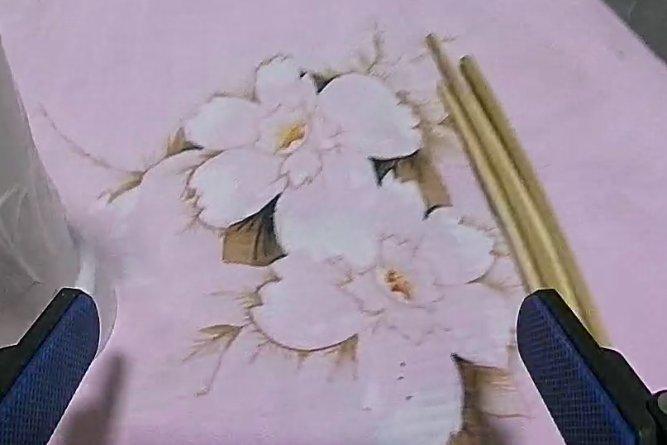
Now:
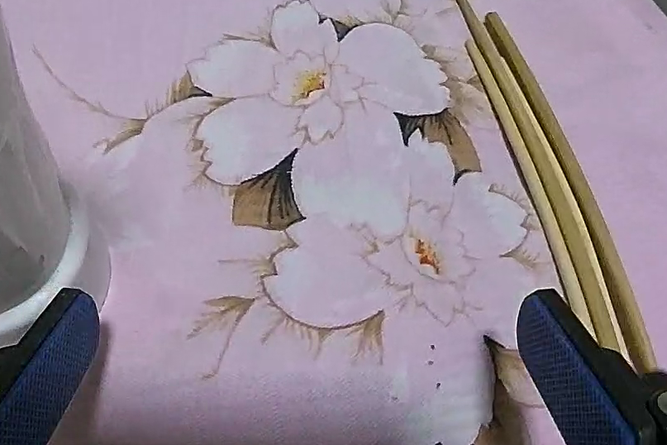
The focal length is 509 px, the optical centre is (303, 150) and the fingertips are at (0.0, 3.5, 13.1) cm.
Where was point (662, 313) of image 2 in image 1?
[632, 330]
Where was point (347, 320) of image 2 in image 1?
[325, 343]
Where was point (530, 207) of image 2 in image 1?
[500, 236]
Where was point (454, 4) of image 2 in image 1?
[429, 50]
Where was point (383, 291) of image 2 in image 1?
[357, 316]
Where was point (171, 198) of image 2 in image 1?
[167, 241]
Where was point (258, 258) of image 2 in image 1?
[245, 291]
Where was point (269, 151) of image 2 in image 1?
[254, 197]
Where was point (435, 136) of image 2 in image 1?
[408, 175]
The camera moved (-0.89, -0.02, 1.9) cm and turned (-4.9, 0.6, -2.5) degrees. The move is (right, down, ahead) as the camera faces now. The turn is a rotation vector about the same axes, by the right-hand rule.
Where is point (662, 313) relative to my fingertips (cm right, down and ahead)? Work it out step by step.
Match in image 1: (632, 330)
Lens distortion: too large to triangulate
Estimated depth ≈ 14.3 cm
Right of the camera ≈ 13.0 cm
Down from the camera ≈ 5.9 cm
Offset = (right, down, depth) − fingertips = (13.0, 5.9, 14.3) − (0.0, 3.5, 13.1) = (13.0, 2.4, 1.2) cm
Between the fingers? no
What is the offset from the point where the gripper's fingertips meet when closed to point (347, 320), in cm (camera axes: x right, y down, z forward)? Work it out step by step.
Match in image 1: (325, 343)
Lens distortion: small
Corrected for the turn = (325, 343) rotated by (4.9, -0.6, 2.5) degrees = (312, 295)
Disparity in x = 312 − 347 = -35 px
Pixels from centre = 312 − 303 = 9 px
Depth = (focal length × move right − pixels from centre × move ahead) ÷ disparity = (509 × (-0.89) − 9 × 1.9) ÷ (-35) = (-453.01 − 17.1) ÷ (-35) = -470.11 ÷ (-35) = 13.4 cm
Right of the camera ≈ 1.2 cm
Down from the camera ≈ 4.7 cm
Offset = (right, down, depth) − fingertips = (1.2, 4.7, 13.4) − (0.0, 3.5, 13.1) = (1.2, 1.2, 0.3) cm
Between the fingers? maybe
